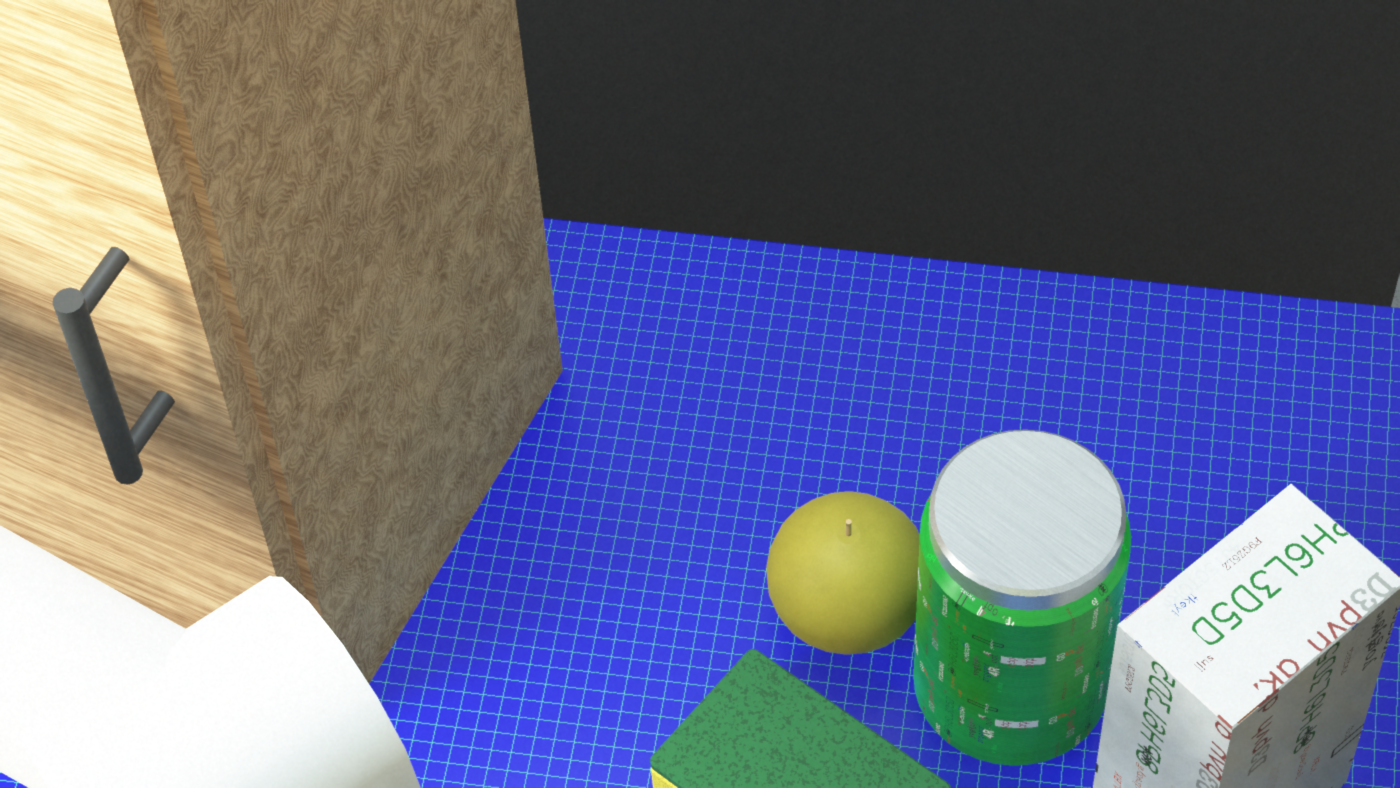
farther from camera (the spot at pixel (635, 550) vs the jar @ (1019, 596)):
The spot at pixel (635, 550).
the spot at pixel (1010, 716) depth from viewpoint:
1.31 m.
Distance (the jar @ (1019, 596), the spot at pixel (1010, 716)):
0.09 m.
camera range to the spot at pixel (524, 178):
1.34 m.
